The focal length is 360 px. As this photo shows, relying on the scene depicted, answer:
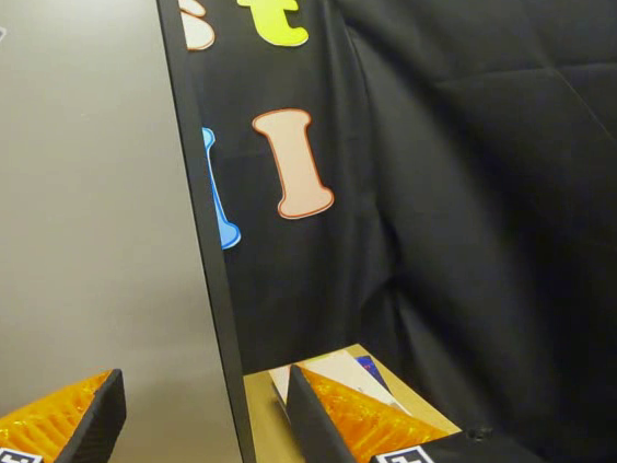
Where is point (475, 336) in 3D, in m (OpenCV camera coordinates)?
(0.454, 0.297, 0.807)

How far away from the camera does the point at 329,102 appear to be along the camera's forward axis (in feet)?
3.276

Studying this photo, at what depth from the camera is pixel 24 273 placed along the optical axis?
187mm

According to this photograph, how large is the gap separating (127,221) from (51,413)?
173 mm

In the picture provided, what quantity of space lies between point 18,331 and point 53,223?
0.106m

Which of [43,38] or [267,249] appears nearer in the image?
[43,38]

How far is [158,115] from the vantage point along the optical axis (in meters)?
0.222

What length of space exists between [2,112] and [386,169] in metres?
0.936

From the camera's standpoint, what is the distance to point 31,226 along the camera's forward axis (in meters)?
0.185

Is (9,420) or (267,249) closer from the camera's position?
(9,420)

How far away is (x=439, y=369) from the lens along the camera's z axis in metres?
0.934

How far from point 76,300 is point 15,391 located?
0.410 ft

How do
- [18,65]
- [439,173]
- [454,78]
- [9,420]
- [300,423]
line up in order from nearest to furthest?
[9,420] → [300,423] → [18,65] → [454,78] → [439,173]

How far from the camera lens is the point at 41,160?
18.1 cm

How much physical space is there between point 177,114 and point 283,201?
66.2 cm

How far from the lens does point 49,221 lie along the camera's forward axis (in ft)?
0.632

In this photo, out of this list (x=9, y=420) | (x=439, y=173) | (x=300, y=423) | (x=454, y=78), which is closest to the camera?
(x=9, y=420)

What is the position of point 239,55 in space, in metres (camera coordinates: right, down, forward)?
(-0.158, -0.545, 0.831)

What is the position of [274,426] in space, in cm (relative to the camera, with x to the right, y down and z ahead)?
(-4.5, 49.3, 67.4)

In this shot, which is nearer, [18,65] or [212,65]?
[18,65]

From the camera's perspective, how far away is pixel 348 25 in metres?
0.965

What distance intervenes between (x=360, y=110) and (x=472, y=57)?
0.431 m

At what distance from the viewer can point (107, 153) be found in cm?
20.8
